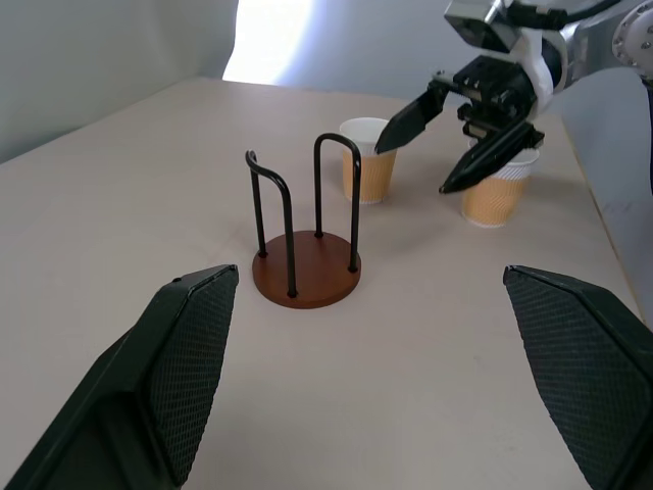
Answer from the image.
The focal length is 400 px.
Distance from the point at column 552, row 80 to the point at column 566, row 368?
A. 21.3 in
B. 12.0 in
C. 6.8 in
B. 12.0 in
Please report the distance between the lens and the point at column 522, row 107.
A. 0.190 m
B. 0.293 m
B. 0.293 m
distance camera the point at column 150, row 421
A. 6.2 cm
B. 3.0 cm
A. 6.2 cm
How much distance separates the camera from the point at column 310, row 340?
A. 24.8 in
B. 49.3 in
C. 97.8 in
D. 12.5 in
D. 12.5 in
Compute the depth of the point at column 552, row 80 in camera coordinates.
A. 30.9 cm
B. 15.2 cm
A. 30.9 cm
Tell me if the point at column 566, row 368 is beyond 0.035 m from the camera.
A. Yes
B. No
A. Yes
